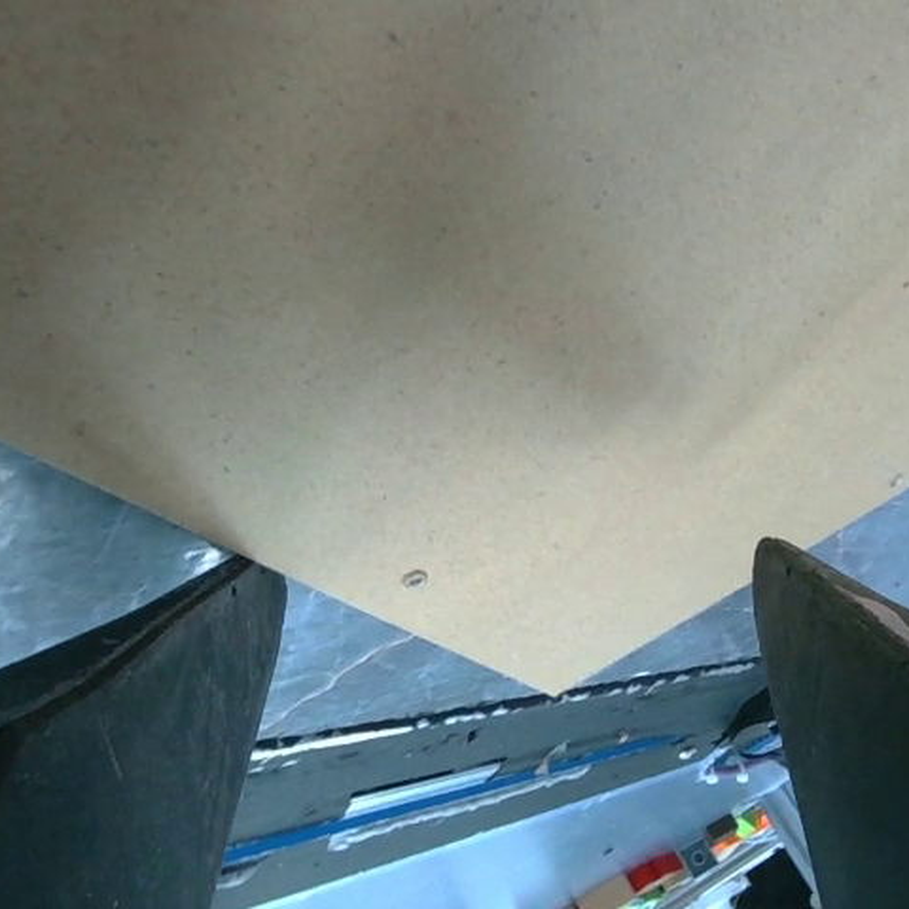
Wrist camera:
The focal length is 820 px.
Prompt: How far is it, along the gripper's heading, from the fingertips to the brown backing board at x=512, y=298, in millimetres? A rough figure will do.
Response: about 15 mm

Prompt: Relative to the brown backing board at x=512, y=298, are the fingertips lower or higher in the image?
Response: lower

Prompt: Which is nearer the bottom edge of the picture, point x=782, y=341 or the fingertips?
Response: the fingertips

